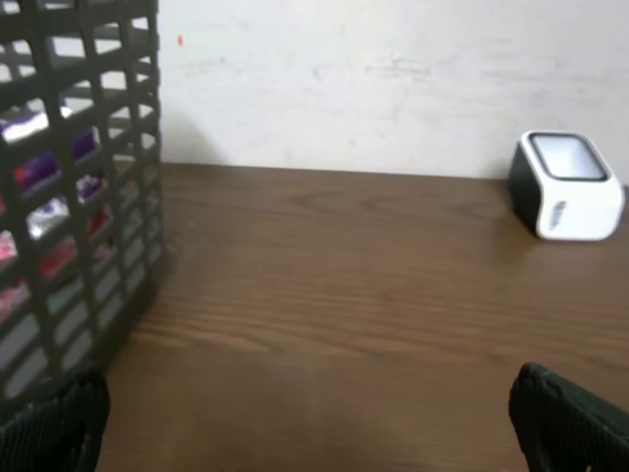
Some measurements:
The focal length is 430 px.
Operator: which is nearer, the spot at pixel (138, 433) or the spot at pixel (492, 121)
Robot: the spot at pixel (138, 433)
Operator: From the camera's point of view, how much farther is the spot at pixel (197, 207) than the spot at pixel (490, 420)?
Robot: 22.9 cm
Operator: How far away from the viewer does the spot at pixel (277, 383) sit?
Robot: 29.7 cm
Operator: what depth is the spot at pixel (421, 178) at
Robot: 60.0 cm
Operator: How much distance lies between the spot at pixel (421, 178) and the spot at pixel (492, 121), point to point?
Robot: 11.9 cm
Operator: From the camera, how far is the spot at pixel (446, 395)?
Robot: 29.5 cm
Operator: Judging from the image, how far is the spot at pixel (277, 383) from the spot at pixel (138, 433)?
Robot: 9.3 cm
Operator: Please compute the straight-line distance between the spot at pixel (446, 395) and the spot at pixel (197, 207).
Robot: 34.6 cm
